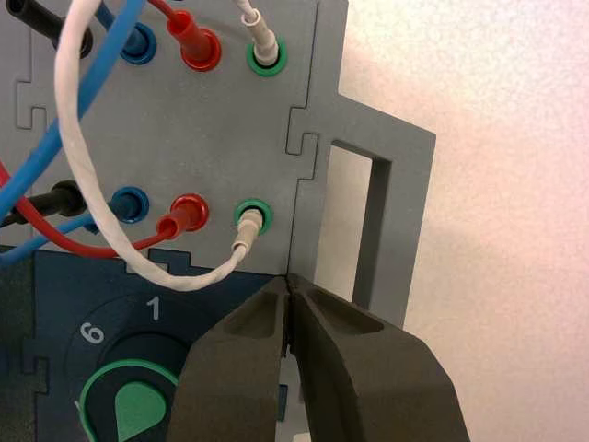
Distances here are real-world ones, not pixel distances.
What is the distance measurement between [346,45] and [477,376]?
0.160 m

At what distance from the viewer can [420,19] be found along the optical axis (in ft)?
0.530

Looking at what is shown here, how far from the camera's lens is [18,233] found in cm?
14.0

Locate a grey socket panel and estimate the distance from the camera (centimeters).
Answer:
[244,129], 13.6 centimeters

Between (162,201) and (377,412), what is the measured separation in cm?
10.2

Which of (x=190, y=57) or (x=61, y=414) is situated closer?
(x=190, y=57)

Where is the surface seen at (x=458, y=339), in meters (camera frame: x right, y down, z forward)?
(0.074, 0.054, 0.185)

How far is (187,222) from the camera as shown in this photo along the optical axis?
0.122 meters

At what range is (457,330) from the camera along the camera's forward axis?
0.604 feet

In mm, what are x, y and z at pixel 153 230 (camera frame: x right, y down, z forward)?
(-53, 4, 142)

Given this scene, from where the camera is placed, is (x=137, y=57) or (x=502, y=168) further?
(x=502, y=168)

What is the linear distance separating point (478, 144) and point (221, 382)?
0.148 m

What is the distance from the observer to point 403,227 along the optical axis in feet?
0.474

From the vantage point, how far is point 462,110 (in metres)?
0.168

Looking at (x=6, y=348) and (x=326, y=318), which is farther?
(x=6, y=348)

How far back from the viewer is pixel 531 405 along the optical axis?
19.1 cm

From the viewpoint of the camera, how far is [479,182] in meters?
0.173

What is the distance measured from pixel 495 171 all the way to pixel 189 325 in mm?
141
